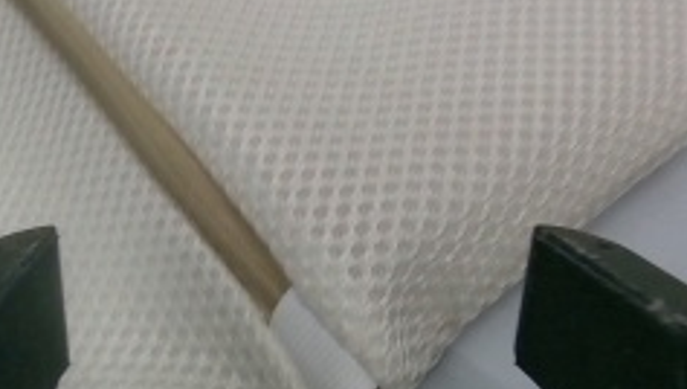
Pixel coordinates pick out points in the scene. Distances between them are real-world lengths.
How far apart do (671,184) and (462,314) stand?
0.059m

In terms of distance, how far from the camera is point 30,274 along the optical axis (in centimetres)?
7.4

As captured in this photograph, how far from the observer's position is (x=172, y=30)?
149mm

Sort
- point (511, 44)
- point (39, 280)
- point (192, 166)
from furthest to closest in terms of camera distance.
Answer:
point (511, 44) → point (192, 166) → point (39, 280)

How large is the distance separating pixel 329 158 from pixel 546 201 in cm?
4.3

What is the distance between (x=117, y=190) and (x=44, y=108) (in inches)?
1.32

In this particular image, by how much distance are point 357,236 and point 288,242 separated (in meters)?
0.013

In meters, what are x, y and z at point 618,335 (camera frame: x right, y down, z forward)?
(0.033, 0.017, 0.080)

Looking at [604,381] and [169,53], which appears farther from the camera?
[169,53]

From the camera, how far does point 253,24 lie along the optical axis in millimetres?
158

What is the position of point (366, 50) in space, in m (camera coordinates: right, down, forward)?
(0.005, -0.034, 0.155)

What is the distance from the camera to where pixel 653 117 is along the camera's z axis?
148 millimetres

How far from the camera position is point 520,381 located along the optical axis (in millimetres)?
121

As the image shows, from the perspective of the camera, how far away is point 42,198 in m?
0.137

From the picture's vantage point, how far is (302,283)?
0.377 feet

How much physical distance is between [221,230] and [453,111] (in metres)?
0.056

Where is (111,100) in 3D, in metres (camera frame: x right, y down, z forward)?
(-0.055, -0.022, 0.144)

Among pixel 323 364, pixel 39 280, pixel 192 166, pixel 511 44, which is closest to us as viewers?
pixel 39 280

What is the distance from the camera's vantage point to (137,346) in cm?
11.9

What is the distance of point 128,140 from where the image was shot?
0.462 feet

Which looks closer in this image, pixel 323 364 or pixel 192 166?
pixel 323 364

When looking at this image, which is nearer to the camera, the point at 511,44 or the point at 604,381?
the point at 604,381
